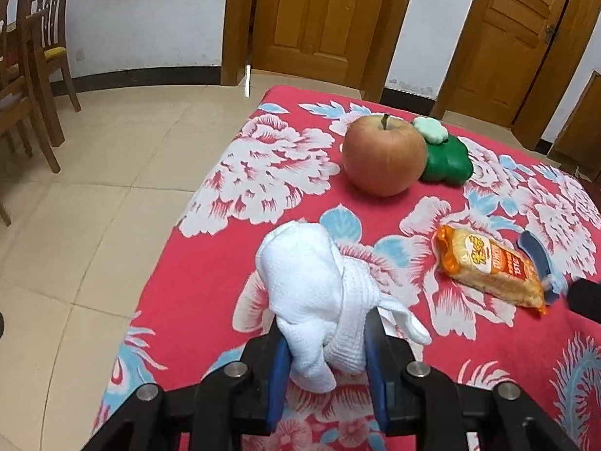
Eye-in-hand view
Suppose the fingers open to 30mm. Is the apple narrow enough to slip between them?
Answer: No
To bring the orange snack packet over to the green toy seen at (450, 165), does the robot need to move it down or up in the image?
Answer: Up
Direction in the image for moving the apple to the orange snack packet? Answer up or down.
Answer: Down
Holding the camera still, in which sideways direction must the orange snack packet be moved to be centred in the image?
Answer: Left
